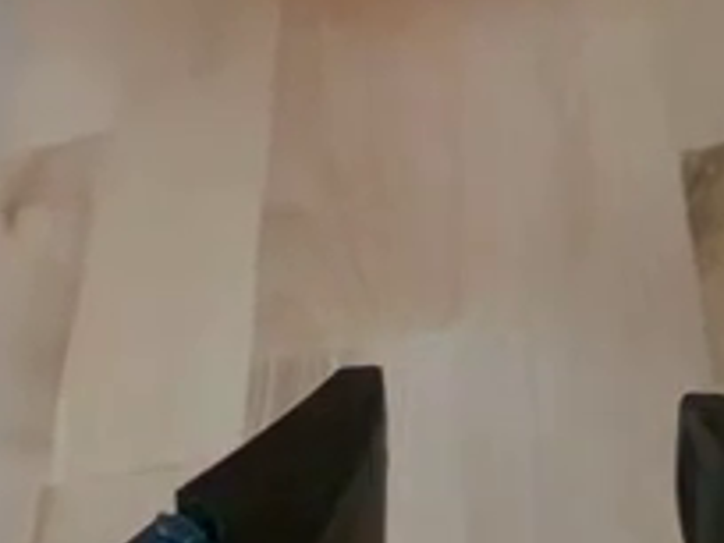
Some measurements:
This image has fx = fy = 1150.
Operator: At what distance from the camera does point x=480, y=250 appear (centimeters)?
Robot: 23.8 cm
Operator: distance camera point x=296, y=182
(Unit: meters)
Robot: 0.268 m
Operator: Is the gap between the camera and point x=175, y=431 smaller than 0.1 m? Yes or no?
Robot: No
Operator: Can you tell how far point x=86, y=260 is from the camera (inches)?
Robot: 11.0 in
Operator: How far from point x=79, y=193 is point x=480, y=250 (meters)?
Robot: 0.112 m
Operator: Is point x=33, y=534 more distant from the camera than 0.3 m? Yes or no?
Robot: No
